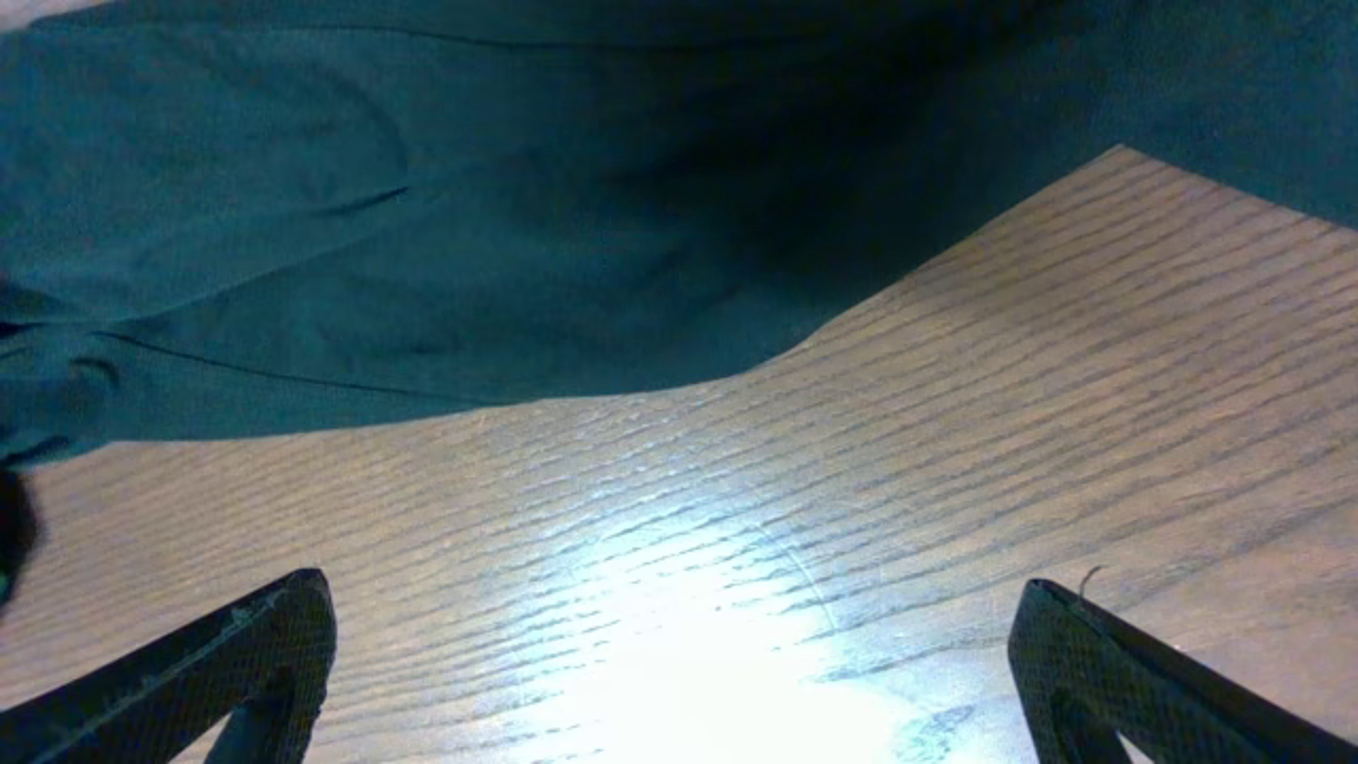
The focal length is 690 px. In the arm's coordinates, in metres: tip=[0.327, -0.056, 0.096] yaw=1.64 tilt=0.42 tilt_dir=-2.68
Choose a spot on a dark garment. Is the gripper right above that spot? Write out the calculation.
Dark garment: pixel (389, 211)
Spot straight below the gripper: (736, 483)
Error right in the image: about -0.109 m
Error up in the image: about 0.081 m
Image right, in the arm's axes = (cos(yaw), sin(yaw)) = (cos(1.64), sin(1.64)) = (-0.069, 0.998)
Image up, in the arm's axes = (-sin(yaw), cos(yaw)) = (-0.998, -0.069)
Move = error right * image right + error up * image up = -0.109 * (-0.069, 0.998) + 0.081 * (-0.998, -0.069) = (-0.073, -0.114) m
Goal = tip + move = (0.327, -0.056) + (-0.073, -0.114) = (0.254, -0.170) m
Length of the move = sqrt((-0.073)^2 + (-0.114)^2) = 0.135 m
Lined up (within 0.02 m)? 0.135 >= 0.02, so no
